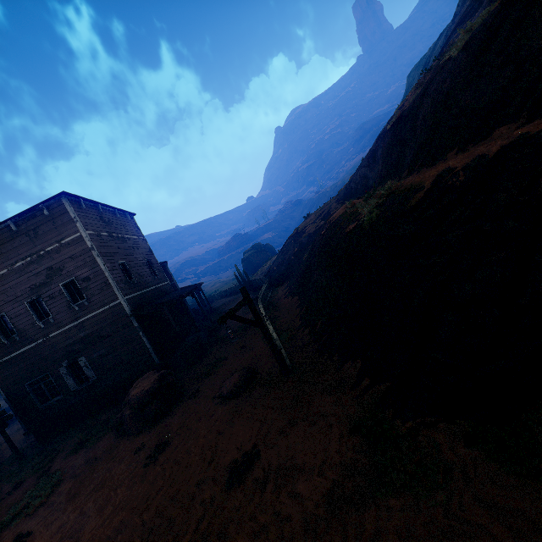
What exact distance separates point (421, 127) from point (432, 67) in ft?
42.2

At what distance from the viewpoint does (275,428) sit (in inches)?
249

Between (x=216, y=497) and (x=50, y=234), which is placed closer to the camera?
(x=216, y=497)

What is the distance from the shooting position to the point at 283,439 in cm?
585

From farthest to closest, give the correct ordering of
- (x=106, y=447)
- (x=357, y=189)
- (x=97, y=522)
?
(x=357, y=189) > (x=106, y=447) > (x=97, y=522)

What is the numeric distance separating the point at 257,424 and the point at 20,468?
13.5 metres

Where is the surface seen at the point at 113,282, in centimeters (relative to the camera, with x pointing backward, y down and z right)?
(-1441, 61, -835)

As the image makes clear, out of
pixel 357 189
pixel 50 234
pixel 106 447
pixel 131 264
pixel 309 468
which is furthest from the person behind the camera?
pixel 357 189

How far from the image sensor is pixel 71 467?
10078mm

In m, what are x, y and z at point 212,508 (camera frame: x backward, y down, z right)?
(-5.28, 4.63, -1.13)

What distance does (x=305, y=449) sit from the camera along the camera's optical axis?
532 centimetres

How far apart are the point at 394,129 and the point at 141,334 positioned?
55.9 ft

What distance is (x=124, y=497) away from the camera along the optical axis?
6.95 m

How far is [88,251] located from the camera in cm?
1420

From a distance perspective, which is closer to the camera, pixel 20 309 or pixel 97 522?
pixel 97 522

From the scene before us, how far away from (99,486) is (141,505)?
274 cm

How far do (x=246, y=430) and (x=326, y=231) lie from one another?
7.99 metres

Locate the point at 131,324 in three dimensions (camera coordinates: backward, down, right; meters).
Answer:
(-14.62, 2.90, -7.51)

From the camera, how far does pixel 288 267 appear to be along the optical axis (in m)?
26.8

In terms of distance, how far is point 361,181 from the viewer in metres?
23.3

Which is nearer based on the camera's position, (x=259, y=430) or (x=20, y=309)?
(x=259, y=430)

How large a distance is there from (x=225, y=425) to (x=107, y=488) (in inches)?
155

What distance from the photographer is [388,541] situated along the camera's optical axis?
3.51m
